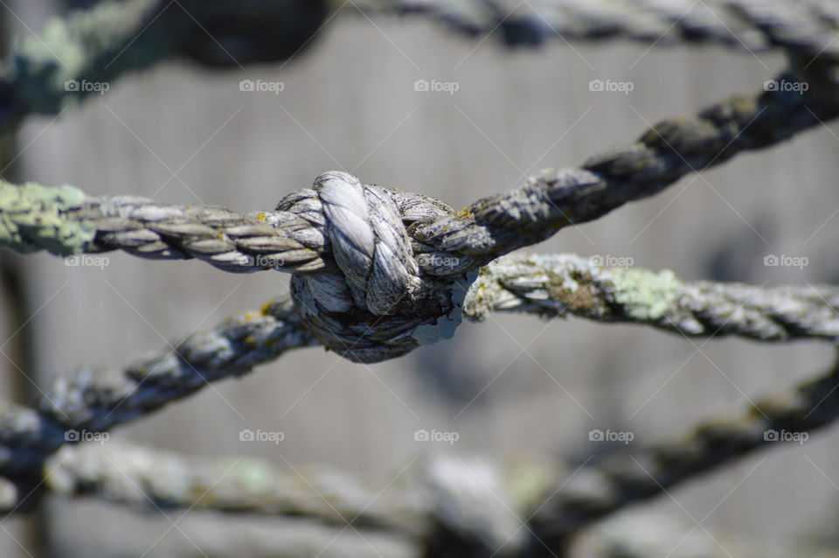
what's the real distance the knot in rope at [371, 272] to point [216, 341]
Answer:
4.3 cm
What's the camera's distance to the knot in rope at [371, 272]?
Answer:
11.5 cm
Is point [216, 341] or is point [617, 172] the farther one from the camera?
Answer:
point [216, 341]
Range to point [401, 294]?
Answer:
11.7 cm
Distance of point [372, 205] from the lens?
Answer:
11.7 cm
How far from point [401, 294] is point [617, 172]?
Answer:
3.7 cm
